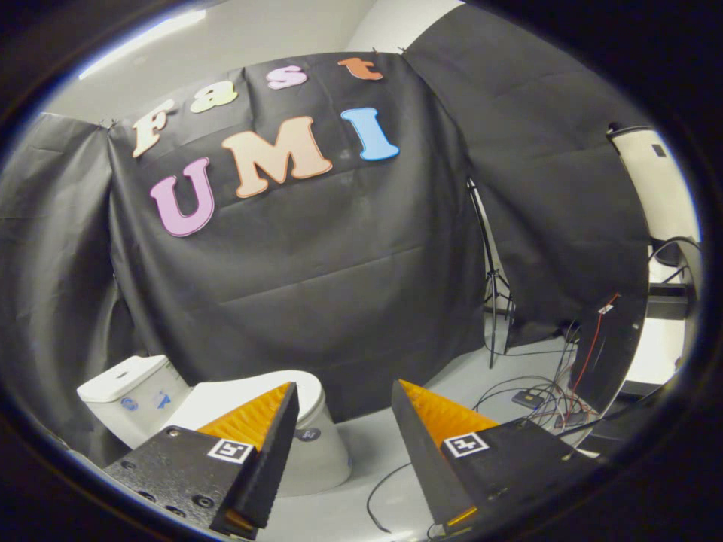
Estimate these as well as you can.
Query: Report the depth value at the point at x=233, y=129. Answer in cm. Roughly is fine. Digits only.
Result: 65
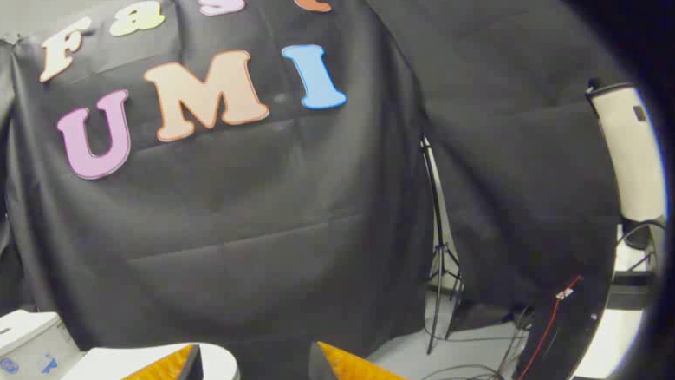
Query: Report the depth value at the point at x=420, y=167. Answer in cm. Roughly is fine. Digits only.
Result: 97
